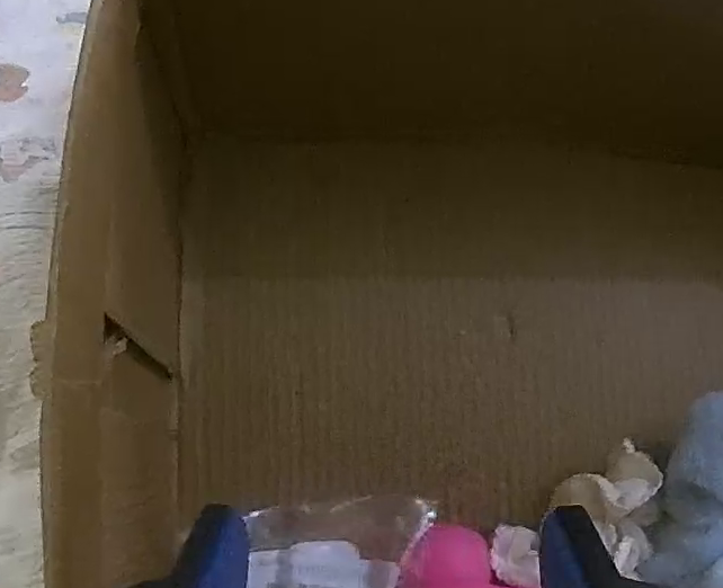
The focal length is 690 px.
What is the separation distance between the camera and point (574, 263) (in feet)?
0.751

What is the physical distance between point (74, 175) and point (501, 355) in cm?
14.6

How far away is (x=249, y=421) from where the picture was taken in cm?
20.6

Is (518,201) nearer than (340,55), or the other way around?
(340,55)

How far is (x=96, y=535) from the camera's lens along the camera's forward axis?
118mm

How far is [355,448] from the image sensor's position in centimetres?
20.6

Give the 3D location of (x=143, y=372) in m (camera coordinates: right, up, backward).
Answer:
(-0.055, -0.019, -0.168)

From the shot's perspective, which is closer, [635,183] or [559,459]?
[559,459]

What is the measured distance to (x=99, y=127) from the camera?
12.7 cm

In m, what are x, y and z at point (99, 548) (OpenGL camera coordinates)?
(-0.050, -0.047, -0.119)

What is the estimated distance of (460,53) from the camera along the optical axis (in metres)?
0.182

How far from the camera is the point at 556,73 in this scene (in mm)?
191

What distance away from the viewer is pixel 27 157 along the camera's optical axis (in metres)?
0.271

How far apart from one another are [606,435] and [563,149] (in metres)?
0.101

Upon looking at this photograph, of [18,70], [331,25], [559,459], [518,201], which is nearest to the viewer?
[331,25]

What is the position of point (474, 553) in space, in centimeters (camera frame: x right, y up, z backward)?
(3.1, -7.1, -17.8)

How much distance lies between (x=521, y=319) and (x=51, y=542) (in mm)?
163

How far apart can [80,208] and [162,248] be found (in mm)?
72

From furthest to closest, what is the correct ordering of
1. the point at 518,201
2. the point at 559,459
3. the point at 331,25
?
1. the point at 518,201
2. the point at 559,459
3. the point at 331,25

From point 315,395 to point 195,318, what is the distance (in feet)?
0.148

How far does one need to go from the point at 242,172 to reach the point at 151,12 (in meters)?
0.078

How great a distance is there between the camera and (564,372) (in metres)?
0.218

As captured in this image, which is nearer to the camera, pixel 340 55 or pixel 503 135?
pixel 340 55
